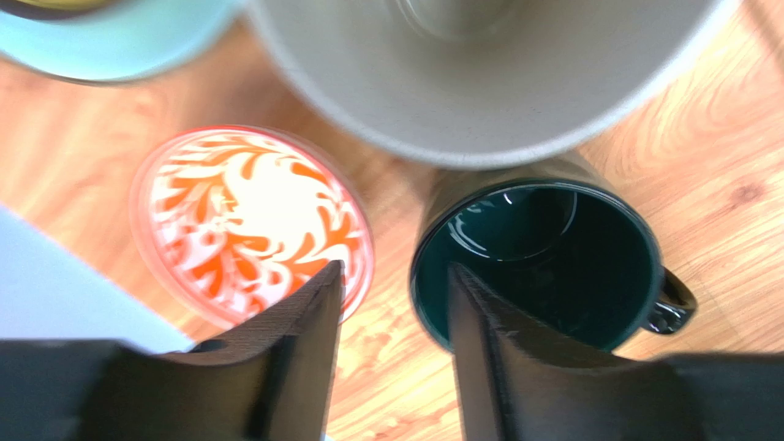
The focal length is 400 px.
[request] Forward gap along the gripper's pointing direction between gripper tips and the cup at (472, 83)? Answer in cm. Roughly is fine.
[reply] ~4 centimeters
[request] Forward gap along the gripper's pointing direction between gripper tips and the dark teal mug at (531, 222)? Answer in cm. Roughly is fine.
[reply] ~5 centimeters
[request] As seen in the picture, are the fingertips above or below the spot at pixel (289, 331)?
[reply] above
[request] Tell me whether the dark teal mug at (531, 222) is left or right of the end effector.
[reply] right
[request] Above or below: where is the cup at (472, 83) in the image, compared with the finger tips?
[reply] above
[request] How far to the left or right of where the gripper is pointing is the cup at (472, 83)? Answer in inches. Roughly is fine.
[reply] 1 inch right
